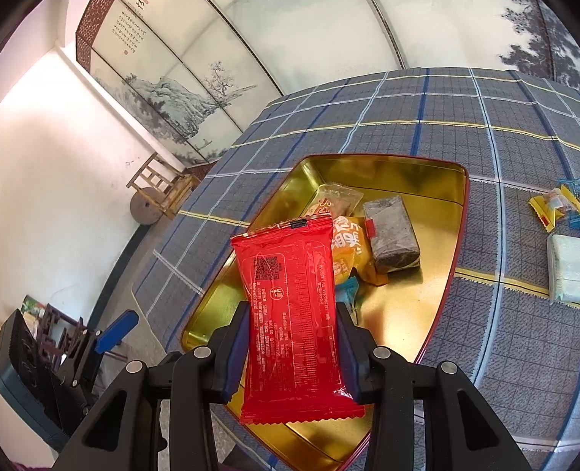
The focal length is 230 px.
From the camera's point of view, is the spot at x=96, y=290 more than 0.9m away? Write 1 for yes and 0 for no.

1

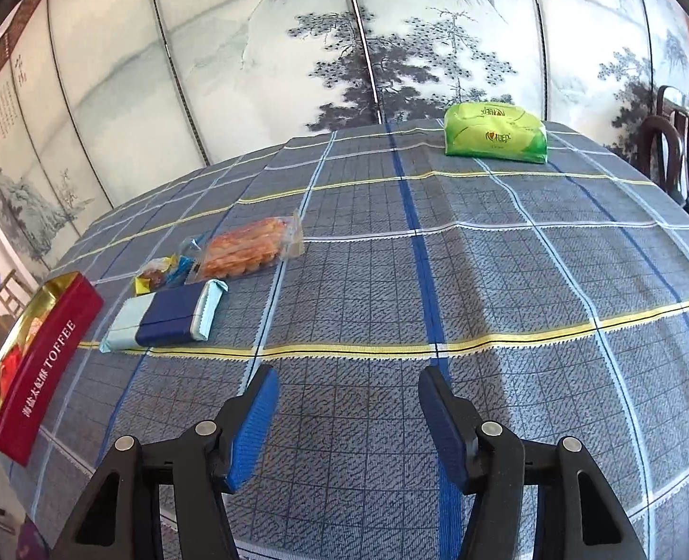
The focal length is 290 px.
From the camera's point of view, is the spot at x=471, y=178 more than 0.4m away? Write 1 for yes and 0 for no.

0

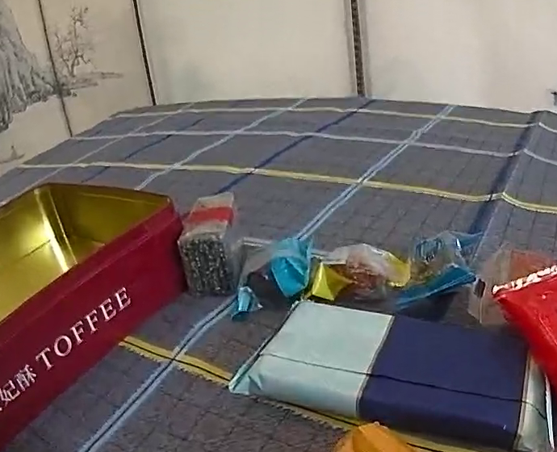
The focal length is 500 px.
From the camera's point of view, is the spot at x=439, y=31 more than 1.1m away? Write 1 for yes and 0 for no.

0

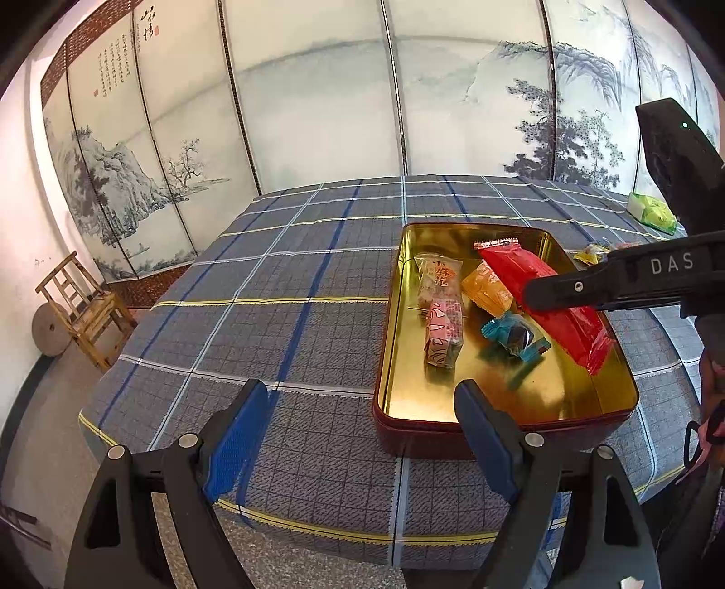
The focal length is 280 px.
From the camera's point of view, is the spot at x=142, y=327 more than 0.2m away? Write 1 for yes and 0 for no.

1

